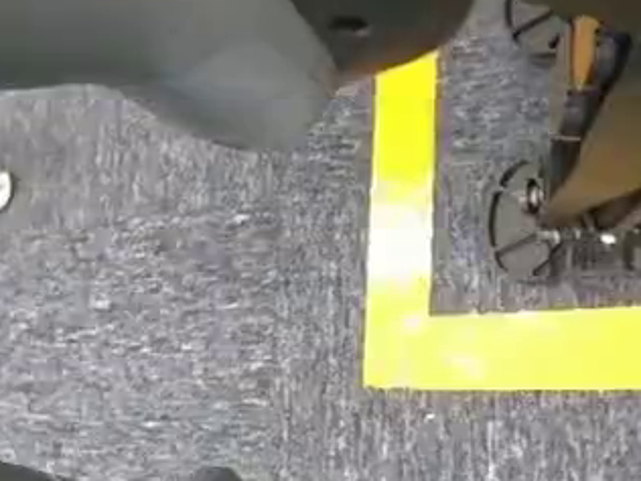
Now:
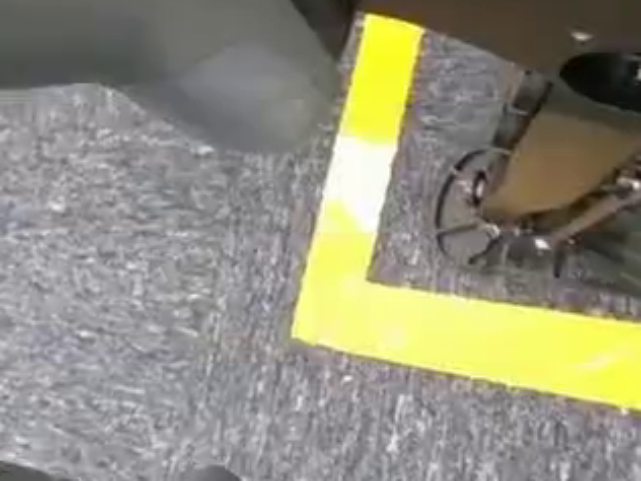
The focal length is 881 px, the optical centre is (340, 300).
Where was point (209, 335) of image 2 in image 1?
[279, 401]
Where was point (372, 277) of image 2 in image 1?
[434, 309]
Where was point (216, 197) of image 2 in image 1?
[260, 264]
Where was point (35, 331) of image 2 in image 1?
[101, 432]
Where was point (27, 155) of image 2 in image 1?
[62, 259]
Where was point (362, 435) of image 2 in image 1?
[457, 471]
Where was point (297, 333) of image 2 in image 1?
[369, 381]
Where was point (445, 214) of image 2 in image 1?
[498, 231]
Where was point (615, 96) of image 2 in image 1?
out of view
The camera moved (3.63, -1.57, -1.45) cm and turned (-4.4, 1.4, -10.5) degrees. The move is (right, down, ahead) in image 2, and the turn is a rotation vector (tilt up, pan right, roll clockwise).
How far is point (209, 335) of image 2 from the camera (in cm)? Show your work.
Same point in image 1: (279, 401)
Lens distortion: small
Corrected for the turn = (279, 401) rotated by (4.4, -1.4, 10.5) degrees = (247, 319)
Shift in x = 247 - 209 = 38 px
Pixels from centre = 247 - 340 = -93 px
Depth = (focal length * move right - pixels from centre * move ahead) / shift = (881 * 3.63 - (-93) * (-1.45)) / 38 = (3198.03 - 134.85) / 38 = 3063.18 / 38 = 80.6 cm
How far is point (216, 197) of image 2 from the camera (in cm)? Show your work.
Same point in image 1: (260, 264)
Lens distortion: small
Corrected for the turn = (260, 264) rotated by (4.4, -1.4, 10.5) degrees = (252, 180)
Shift in x = 252 - 216 = 36 px
Pixels from centre = 252 - 340 = -88 px
Depth = (focal length * move right - pixels from centre * move ahead) / shift = (881 * 3.63 - (-88) * (-1.45)) / 36 = (3198.03 - 127.6) / 36 = 3070.43 / 36 = 85.3 cm
